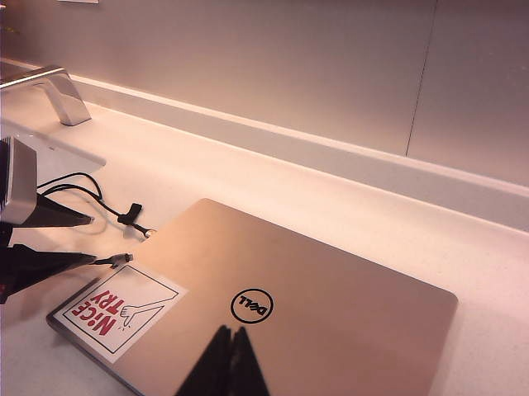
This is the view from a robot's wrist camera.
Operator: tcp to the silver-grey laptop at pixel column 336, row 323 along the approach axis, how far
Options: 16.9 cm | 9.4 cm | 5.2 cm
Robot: 16.9 cm
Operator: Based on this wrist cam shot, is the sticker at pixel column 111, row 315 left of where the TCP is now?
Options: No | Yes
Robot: Yes
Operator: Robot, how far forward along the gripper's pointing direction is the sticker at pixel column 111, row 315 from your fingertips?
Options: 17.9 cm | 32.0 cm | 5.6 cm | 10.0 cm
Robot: 17.9 cm
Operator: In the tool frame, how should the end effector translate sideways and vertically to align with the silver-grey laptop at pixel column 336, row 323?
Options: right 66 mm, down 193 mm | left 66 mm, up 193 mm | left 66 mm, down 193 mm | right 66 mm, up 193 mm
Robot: right 66 mm, down 193 mm
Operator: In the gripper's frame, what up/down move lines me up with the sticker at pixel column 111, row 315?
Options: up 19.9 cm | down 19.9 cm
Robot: down 19.9 cm
